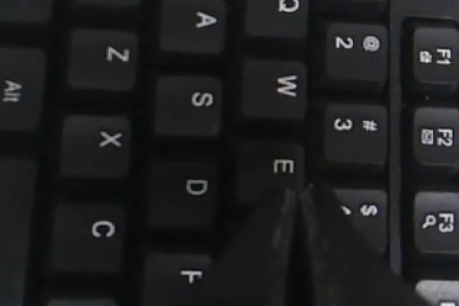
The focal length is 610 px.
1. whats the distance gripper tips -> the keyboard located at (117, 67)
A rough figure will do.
2 in
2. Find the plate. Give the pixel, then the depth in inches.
I can't answer that: there isn't a plate in the photo.
